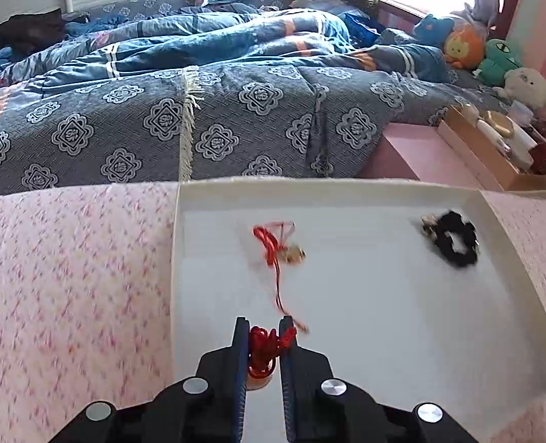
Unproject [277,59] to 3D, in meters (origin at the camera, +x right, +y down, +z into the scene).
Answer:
(0.017, -0.521, 0.909)

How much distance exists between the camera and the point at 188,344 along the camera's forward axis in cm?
19.8

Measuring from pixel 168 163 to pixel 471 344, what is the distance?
55.5cm

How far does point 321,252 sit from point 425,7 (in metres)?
1.85

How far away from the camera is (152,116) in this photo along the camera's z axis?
494 millimetres

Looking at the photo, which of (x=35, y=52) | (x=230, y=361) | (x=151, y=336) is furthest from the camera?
(x=35, y=52)

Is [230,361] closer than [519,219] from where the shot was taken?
Yes

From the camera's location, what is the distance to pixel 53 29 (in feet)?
4.15

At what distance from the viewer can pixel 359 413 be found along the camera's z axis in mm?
60

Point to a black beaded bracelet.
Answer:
[454, 236]

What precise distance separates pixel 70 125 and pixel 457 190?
0.59 metres

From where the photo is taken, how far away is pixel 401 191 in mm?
299

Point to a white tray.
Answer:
(517, 252)

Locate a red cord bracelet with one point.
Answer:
(276, 247)

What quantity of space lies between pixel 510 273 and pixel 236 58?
1.05 m

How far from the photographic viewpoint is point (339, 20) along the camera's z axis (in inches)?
45.25

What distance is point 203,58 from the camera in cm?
97.2

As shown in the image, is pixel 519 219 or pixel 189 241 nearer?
pixel 189 241

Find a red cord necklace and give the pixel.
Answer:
(266, 353)

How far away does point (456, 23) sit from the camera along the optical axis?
0.99 metres

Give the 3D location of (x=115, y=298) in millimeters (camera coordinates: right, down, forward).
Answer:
(-121, 57, 215)
